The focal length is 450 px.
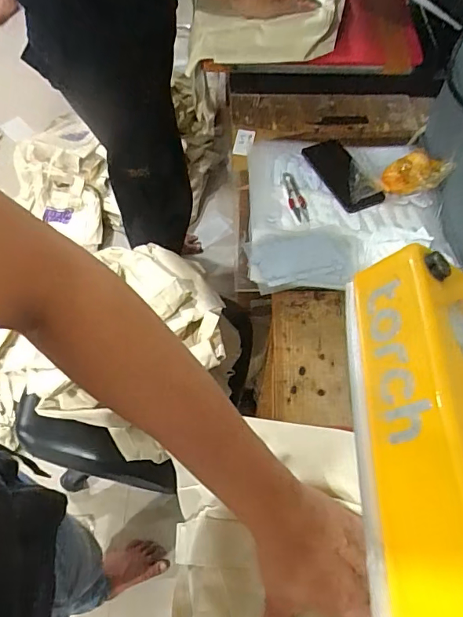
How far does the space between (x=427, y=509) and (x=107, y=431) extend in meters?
0.81

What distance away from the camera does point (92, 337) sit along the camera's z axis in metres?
0.27

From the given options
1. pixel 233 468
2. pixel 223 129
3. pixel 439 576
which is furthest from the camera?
pixel 223 129

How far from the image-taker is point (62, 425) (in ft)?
2.93

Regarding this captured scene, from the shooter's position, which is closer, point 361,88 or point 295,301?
point 295,301

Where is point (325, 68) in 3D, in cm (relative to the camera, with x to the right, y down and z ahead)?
(16.3, -41.6, 78.3)

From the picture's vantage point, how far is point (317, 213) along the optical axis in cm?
72.7

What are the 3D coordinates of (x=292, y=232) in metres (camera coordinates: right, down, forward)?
(0.096, -0.119, 0.710)

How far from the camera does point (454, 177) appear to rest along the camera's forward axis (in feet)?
2.28

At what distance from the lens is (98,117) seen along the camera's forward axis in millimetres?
1029

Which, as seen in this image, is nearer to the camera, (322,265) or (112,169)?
(322,265)

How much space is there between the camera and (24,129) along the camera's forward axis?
1.82 metres

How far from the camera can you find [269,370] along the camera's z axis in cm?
61.3

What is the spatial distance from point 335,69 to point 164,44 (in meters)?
0.34

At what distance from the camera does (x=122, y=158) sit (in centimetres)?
114.2

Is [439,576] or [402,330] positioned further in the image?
[402,330]

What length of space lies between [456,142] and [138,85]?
64.2cm

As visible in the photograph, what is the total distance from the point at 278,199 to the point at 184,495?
19.84 inches

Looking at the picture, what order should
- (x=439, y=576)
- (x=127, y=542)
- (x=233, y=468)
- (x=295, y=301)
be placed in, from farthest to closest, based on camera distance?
1. (x=127, y=542)
2. (x=295, y=301)
3. (x=233, y=468)
4. (x=439, y=576)

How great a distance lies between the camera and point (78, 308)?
0.27 m

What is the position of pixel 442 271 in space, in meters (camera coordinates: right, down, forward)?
(0.089, -0.015, 0.191)

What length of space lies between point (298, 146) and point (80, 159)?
3.646 feet

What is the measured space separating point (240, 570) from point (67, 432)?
0.63 meters
